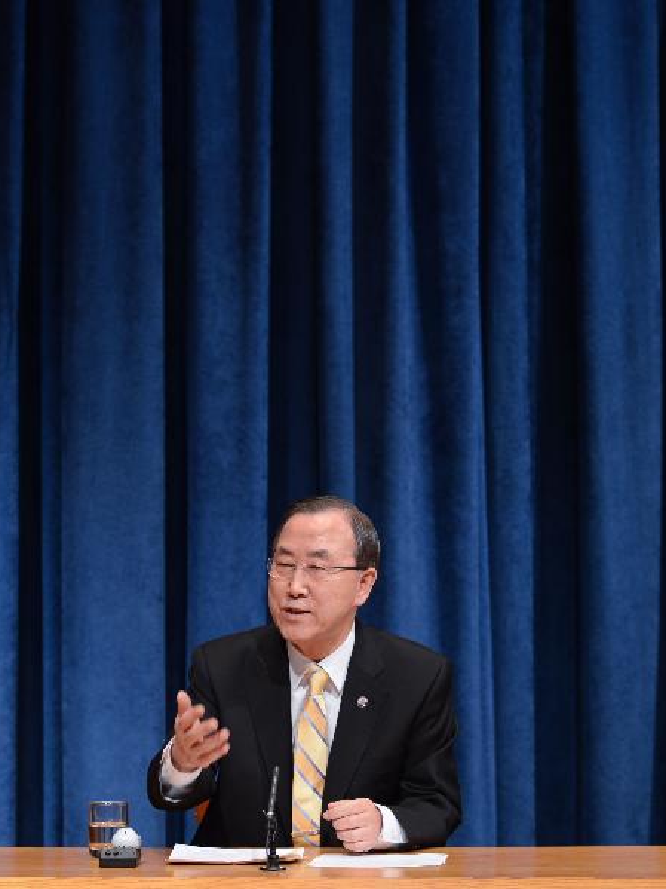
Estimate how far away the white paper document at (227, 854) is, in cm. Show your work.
Edge pixels: (168, 855), (304, 854)
Physical span ≈ 23.6 cm
Apparent span = √((304 − 168)² + (855 − 854)²) = 136 px
Focal length ≈ 3250 px
Distance from the camera = focal length × physical span ÷ apparent span = 3250 × 23.6 ÷ 136 = 564.0 cm
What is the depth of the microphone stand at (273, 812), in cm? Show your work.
Edge pixels: (276, 766), (272, 871)
Physical span ≈ 17.6 cm
Apparent span = √((276 − 272)² + (871 − 766)²) = 105 px
Distance from the camera = focal length × physical span ÷ apparent span = 3250 × 17.6 ÷ 105 = 544.8 cm
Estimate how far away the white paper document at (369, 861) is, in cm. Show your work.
Edge pixels: (310, 861), (446, 860)
Physical span ≈ 23.5 cm
Apparent span = √((446 − 310)² + (861 − 860)²) = 136 px
Distance from the camera = focal length × physical span ÷ apparent span = 3250 × 23.5 ÷ 136 = 561.6 cm
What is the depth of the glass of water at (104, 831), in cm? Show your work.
Edge pixels: (98, 800), (98, 856)
Physical span ≈ 9.9 cm
Apparent span = 856 − 800 = 56 px
Distance from the camera = focal length × physical span ÷ apparent span = 3250 × 9.9 ÷ 56 = 574.6 cm
